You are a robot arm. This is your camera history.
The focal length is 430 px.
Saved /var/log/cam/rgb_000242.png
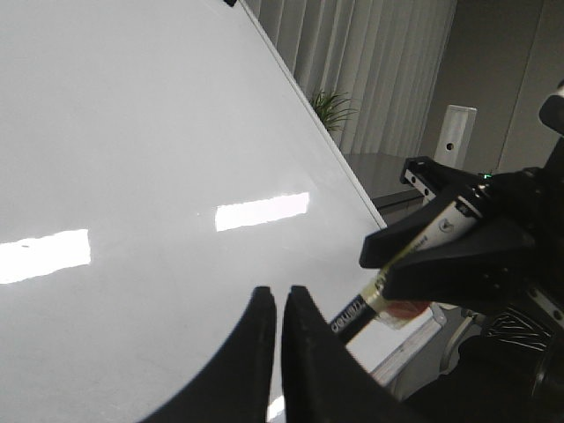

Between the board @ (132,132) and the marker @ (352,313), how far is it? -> 27.9 centimetres
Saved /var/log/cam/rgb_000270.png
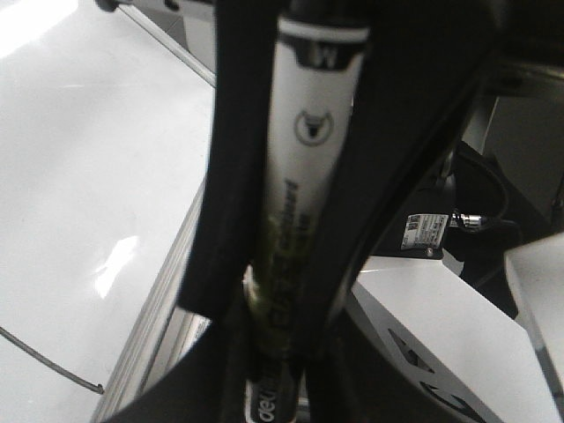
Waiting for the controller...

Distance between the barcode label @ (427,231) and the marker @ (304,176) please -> 37.8 centimetres
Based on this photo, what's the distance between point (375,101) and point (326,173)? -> 1.5 centimetres
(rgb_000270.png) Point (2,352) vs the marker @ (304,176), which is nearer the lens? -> the marker @ (304,176)
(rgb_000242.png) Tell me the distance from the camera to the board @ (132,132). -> 40.7 centimetres
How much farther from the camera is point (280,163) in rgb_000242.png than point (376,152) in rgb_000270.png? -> 48.1 centimetres
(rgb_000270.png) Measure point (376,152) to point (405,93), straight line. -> 1.1 centimetres
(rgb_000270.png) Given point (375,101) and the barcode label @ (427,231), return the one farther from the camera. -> the barcode label @ (427,231)
